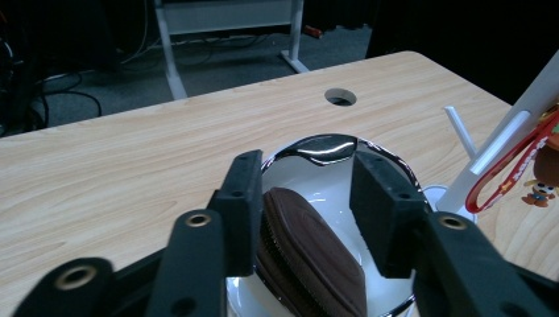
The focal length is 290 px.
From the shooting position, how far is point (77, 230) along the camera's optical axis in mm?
261

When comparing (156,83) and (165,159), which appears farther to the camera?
(156,83)

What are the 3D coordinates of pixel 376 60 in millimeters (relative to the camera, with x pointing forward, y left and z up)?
(544, -184, 188)

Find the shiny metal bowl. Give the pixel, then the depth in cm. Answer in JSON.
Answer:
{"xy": [323, 145], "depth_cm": 18.7}

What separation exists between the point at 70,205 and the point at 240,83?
4.839 ft

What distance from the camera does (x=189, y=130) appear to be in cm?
36.8

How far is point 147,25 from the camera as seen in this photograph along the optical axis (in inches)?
63.65

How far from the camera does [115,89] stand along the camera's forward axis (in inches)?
61.30

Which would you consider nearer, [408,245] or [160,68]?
[408,245]

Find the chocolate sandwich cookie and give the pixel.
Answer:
[310, 254]

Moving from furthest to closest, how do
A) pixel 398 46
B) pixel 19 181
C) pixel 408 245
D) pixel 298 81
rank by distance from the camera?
1. pixel 398 46
2. pixel 298 81
3. pixel 19 181
4. pixel 408 245

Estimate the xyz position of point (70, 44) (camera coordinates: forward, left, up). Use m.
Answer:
(1.387, 1.023, 0.560)

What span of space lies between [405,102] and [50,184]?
47.5 cm

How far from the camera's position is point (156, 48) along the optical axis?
1.83 meters

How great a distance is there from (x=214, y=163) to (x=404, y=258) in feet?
0.91

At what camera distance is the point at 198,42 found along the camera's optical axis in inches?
78.80

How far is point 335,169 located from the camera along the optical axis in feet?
0.63

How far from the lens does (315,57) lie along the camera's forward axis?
2015mm

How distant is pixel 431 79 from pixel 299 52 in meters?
1.67
